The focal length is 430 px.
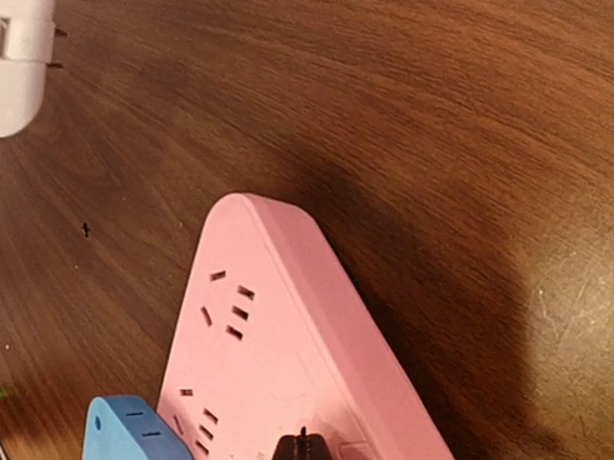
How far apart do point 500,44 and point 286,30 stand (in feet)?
0.298

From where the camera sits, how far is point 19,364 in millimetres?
253

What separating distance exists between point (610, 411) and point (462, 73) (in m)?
0.120

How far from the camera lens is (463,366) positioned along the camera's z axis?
121 millimetres

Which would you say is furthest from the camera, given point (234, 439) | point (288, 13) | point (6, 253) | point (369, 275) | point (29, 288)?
point (6, 253)

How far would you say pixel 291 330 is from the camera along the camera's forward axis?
0.108 m

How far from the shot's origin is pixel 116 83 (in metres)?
0.229

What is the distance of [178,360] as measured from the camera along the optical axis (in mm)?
135

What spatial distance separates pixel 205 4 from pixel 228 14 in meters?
0.022

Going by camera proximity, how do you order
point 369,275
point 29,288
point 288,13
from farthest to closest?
point 29,288 > point 288,13 > point 369,275

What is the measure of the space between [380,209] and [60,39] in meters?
0.313

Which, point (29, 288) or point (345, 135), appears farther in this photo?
point (29, 288)

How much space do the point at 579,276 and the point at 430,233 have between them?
1.96 inches

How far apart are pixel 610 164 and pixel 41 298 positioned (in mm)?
310

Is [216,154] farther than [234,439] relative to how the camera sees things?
Yes

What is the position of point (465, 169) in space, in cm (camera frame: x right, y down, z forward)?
(5.1, -1.9, 12.9)

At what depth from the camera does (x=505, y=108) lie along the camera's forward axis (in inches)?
4.90

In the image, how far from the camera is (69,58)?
272 millimetres

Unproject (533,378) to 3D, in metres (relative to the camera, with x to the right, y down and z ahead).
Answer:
(0.068, 0.044, 0.110)

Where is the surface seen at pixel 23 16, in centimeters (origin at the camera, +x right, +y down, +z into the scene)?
(-9.0, -6.8, 10.2)

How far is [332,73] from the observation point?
6.19 inches

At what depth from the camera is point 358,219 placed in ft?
0.475

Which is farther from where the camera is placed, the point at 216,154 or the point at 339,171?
the point at 216,154
